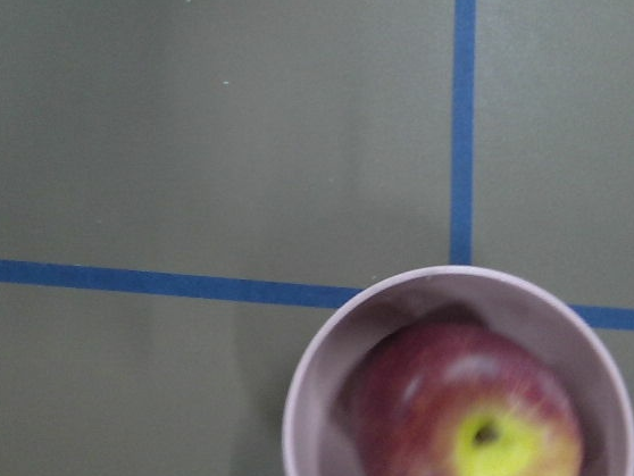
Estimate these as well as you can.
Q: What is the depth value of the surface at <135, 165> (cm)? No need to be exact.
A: Maybe 24 cm.
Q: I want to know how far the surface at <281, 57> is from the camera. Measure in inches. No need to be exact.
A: About 10 in from the camera.
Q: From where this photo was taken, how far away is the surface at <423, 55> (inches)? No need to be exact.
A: Depth: 10 in.
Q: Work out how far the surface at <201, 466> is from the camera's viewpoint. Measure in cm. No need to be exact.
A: About 23 cm from the camera.
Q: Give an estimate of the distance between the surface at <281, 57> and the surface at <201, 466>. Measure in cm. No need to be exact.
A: Approximately 19 cm.
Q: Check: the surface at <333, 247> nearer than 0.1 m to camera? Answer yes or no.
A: no
